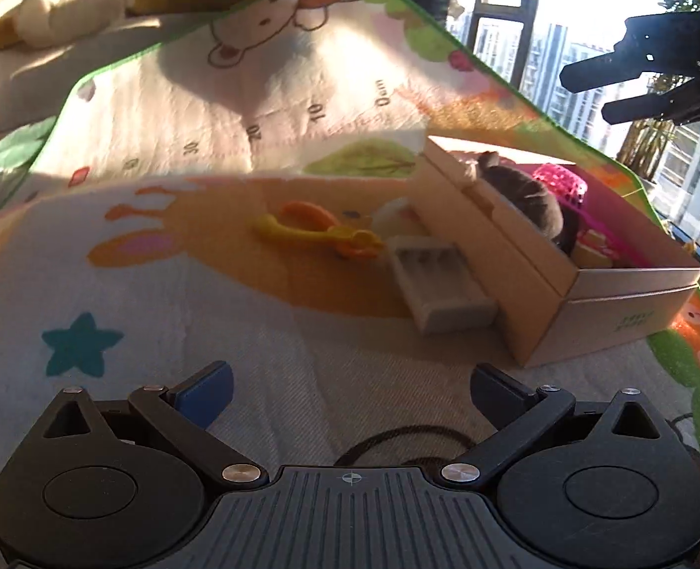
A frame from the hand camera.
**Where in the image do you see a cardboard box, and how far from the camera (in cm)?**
[613, 305], 17.5 centimeters

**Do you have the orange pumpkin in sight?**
no

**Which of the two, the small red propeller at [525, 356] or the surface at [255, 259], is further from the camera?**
not visible

